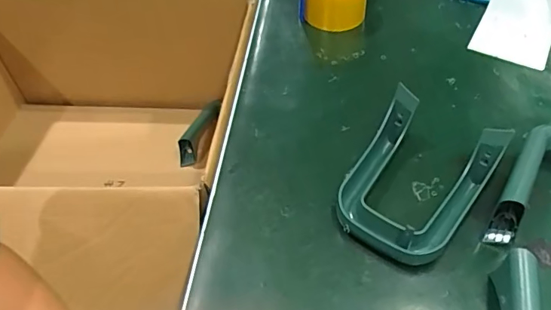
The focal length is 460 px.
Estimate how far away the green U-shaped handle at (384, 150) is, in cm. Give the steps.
Opposite edges: (487, 129), (408, 266)
Real size ≈ 15.4 cm
Size in pixels = √((487 − 408)² + (266 − 129)²) = 158 px
Distance from the camera = focal length × real size ÷ size in pixels = 460 × 15.4 ÷ 158 = 44.8 cm
